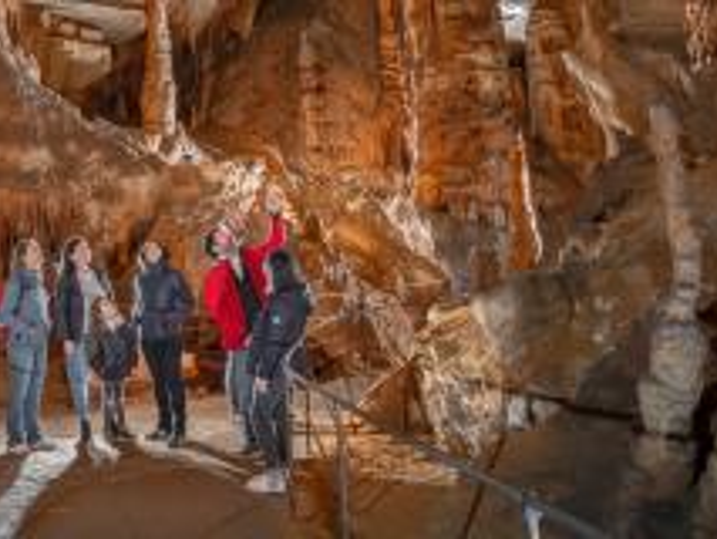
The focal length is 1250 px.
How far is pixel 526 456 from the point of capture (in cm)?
496

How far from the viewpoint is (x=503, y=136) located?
14.4 m

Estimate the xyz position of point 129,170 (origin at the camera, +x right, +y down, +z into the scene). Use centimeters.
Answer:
(-211, -91, 1130)

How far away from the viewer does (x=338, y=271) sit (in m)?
12.6

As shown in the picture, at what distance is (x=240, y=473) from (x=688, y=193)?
2.36 m

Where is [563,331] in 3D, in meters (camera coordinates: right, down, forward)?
(0.85, 0.26, 5.42)

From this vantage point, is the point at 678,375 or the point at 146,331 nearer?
the point at 678,375

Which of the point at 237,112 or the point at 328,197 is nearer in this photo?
the point at 328,197

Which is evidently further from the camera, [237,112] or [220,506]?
[237,112]

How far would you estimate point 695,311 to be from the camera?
4262 millimetres

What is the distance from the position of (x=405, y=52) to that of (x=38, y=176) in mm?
6163

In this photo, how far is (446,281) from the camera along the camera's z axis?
13169 mm

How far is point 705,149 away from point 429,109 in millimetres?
8720

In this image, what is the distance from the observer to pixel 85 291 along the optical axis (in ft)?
20.5

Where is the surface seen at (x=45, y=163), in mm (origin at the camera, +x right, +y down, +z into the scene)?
(-2796, -949, 10879)

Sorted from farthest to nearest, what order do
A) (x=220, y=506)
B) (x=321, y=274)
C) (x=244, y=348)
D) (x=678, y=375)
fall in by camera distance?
1. (x=321, y=274)
2. (x=244, y=348)
3. (x=220, y=506)
4. (x=678, y=375)

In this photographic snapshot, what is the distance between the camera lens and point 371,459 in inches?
290

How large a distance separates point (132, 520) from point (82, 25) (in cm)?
1198

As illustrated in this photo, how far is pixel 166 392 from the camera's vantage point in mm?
6571

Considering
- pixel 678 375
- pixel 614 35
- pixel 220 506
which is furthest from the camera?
pixel 614 35

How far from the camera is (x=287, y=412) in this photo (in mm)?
5145

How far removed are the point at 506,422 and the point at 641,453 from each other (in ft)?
3.56

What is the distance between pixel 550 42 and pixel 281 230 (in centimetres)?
1002
